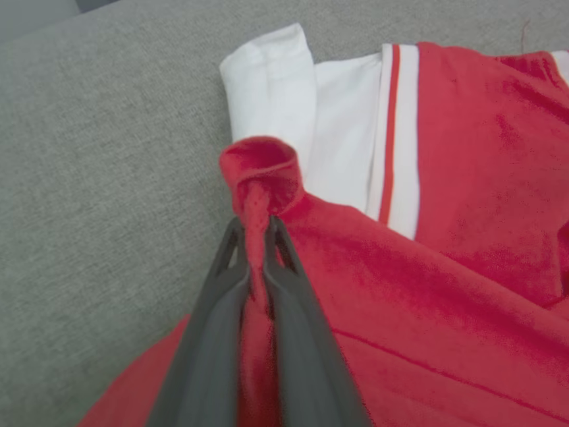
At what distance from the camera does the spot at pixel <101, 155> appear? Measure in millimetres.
114 millimetres
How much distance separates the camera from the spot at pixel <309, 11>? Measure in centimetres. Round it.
15 centimetres
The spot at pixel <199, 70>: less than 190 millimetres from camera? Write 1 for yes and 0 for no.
1
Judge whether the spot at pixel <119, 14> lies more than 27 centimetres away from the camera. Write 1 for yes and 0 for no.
0
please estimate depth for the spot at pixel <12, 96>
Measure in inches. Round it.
5 inches
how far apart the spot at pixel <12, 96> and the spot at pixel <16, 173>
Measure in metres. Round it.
0.04 metres
